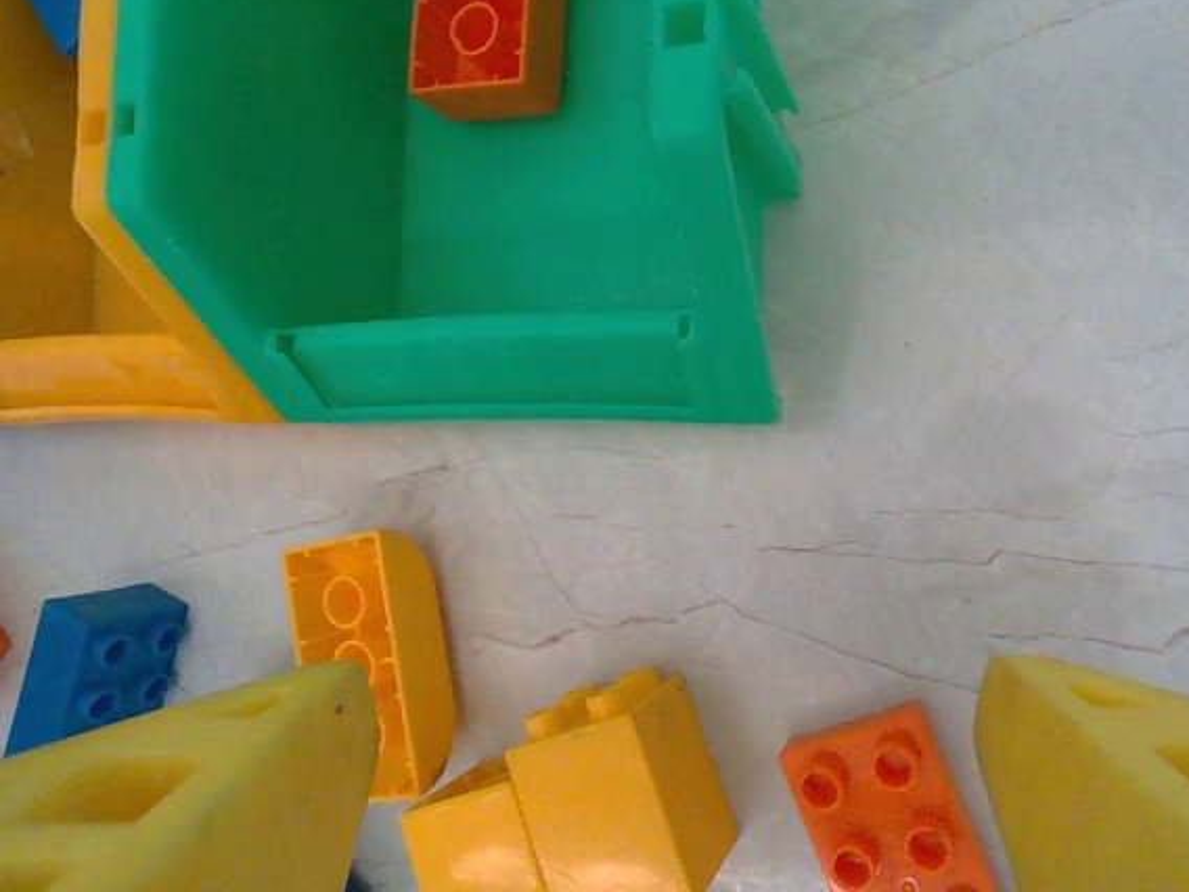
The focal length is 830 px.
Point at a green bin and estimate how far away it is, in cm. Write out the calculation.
Position in the image: (524, 338)
Endpoints: (109, 154), (796, 154)
Apparent size = 796 − 109 = 687 px
Physical size ≈ 13.2 cm
Distance from the camera = focal length × physical size ÷ apparent size = 830 × 13.2 ÷ 687 = 15.9 cm
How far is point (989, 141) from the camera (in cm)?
17.6
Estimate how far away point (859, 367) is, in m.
0.183
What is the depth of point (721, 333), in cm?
14.6
